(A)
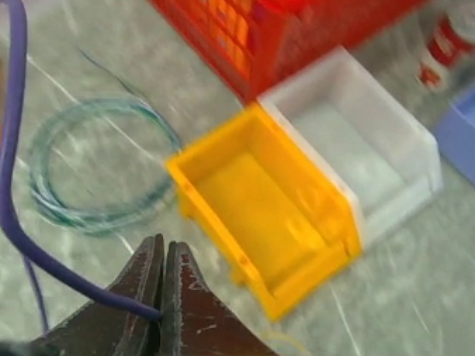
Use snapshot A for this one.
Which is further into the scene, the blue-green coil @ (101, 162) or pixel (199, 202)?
The blue-green coil @ (101, 162), I'd say.
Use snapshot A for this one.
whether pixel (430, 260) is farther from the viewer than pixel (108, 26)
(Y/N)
N.
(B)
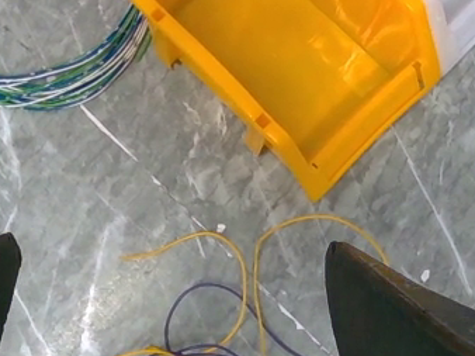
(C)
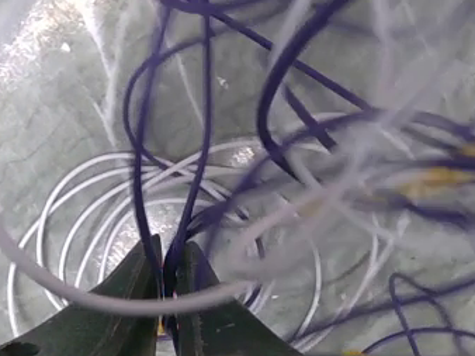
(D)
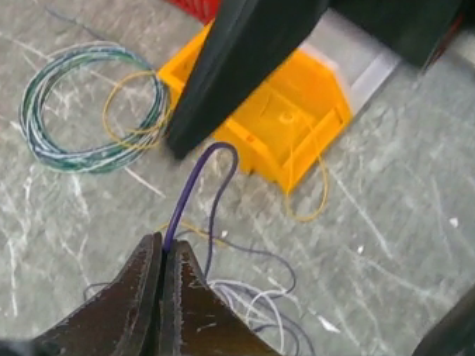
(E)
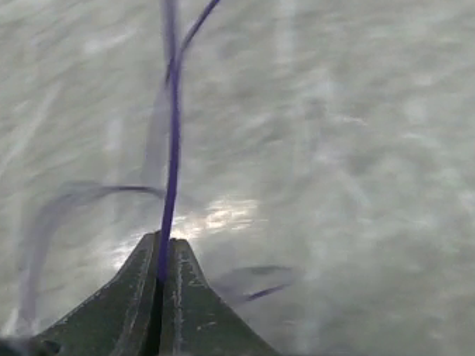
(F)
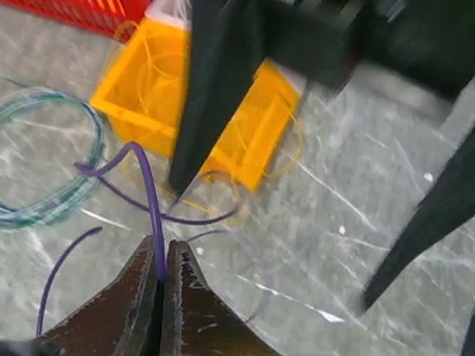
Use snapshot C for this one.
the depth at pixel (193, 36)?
Its depth is about 17.1cm.
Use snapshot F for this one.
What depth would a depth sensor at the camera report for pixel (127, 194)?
It's 57.9cm away.
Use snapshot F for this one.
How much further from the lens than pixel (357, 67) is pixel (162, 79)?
Pixel (162, 79) is farther by 39.5cm.
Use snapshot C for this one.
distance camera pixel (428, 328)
That's 21.5cm.
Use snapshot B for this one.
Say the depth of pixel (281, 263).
It's 38.2cm away.
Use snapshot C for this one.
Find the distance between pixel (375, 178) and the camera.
Approximately 19.3cm.
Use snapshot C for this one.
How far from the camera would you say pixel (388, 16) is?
Close to 17.5cm.
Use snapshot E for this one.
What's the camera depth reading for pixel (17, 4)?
Its depth is about 30.7cm.
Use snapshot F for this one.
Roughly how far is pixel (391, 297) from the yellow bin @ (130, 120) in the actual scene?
29.9cm
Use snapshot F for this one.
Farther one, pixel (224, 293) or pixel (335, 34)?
Probably pixel (224, 293).
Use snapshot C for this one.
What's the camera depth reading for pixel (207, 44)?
Approximately 17.2cm.
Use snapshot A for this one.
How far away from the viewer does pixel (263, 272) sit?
Somewhere near 57.5cm.
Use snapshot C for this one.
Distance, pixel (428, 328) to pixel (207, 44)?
About 13.6cm apart.
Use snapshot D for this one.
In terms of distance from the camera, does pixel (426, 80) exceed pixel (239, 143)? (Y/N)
Y.
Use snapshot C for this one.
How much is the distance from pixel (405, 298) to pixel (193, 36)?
roughly 12.3cm
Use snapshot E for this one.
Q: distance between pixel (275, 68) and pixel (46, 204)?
I get 14.3cm.
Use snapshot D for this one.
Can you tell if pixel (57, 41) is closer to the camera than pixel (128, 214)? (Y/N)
N.
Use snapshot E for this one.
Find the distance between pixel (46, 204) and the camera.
Roughly 28.7cm.
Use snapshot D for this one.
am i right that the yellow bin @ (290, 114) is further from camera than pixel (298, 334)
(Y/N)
Y.
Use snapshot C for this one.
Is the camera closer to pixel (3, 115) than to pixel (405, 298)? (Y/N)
Y.
